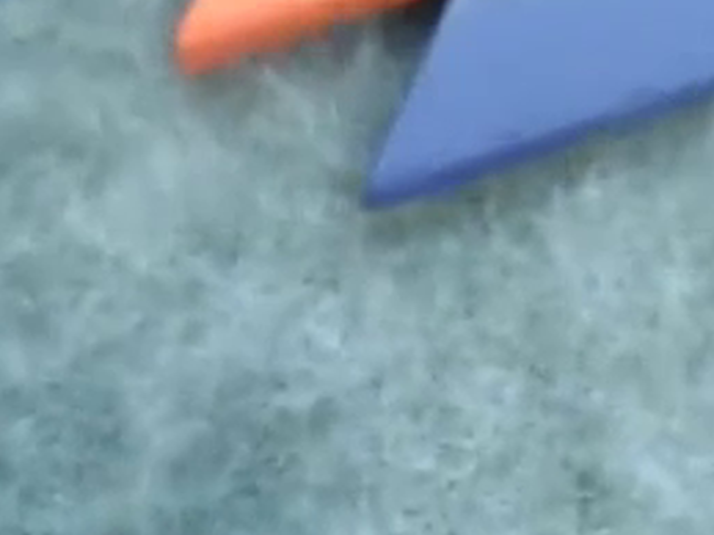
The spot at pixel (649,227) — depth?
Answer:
Approximately 0.142 m.
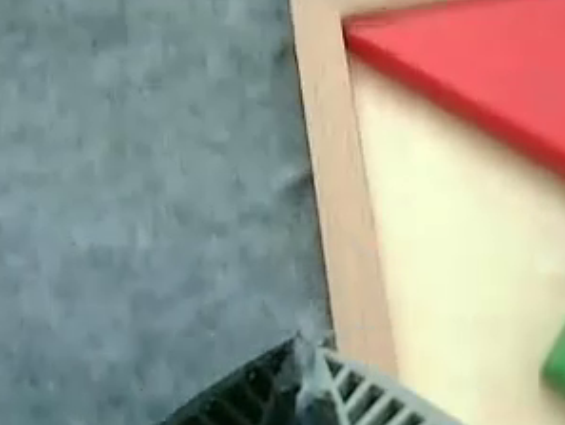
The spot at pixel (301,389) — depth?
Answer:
Approximately 0.124 m.
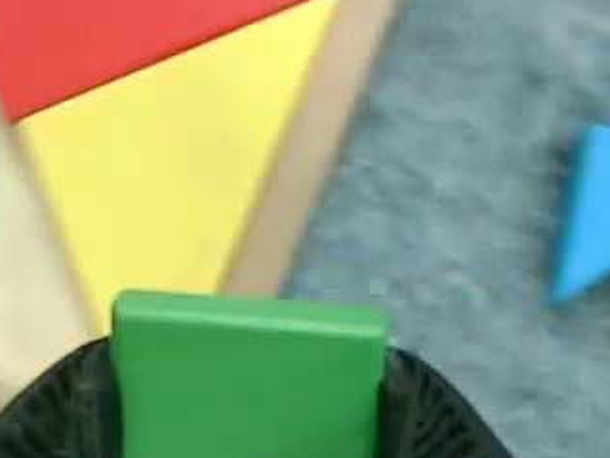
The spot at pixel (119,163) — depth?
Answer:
Approximately 0.163 m.
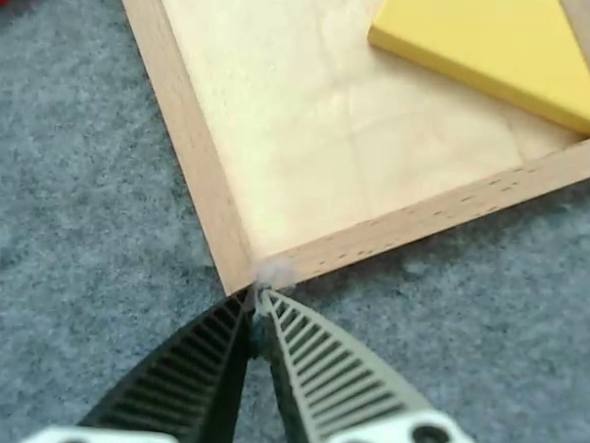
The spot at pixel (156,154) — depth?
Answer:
Approximately 0.137 m.
